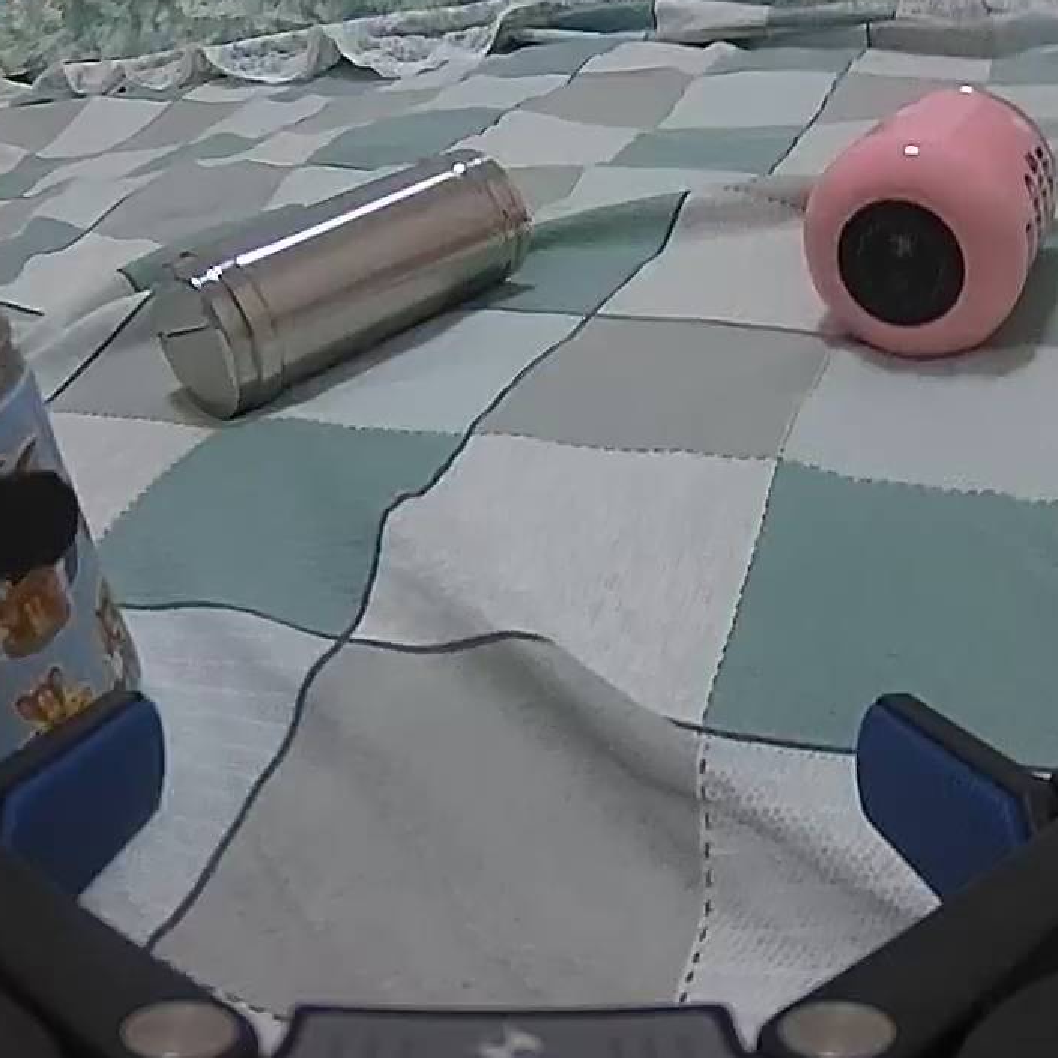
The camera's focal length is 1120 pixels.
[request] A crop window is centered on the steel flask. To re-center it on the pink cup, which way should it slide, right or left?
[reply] Right
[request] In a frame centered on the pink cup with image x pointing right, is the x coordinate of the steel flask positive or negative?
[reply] Negative
